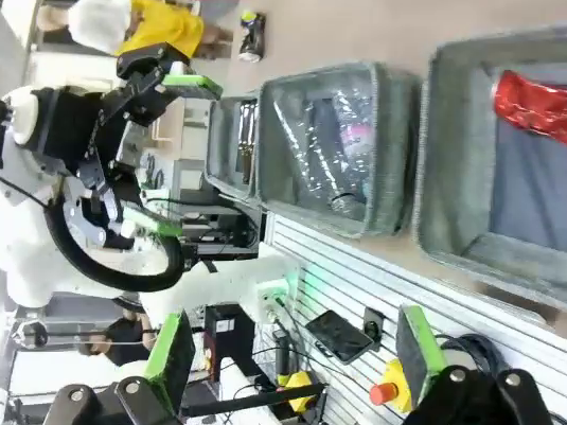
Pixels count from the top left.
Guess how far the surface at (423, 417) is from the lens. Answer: The camera is 0.085 meters from the surface at (423, 417).
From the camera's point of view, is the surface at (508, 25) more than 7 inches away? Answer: yes
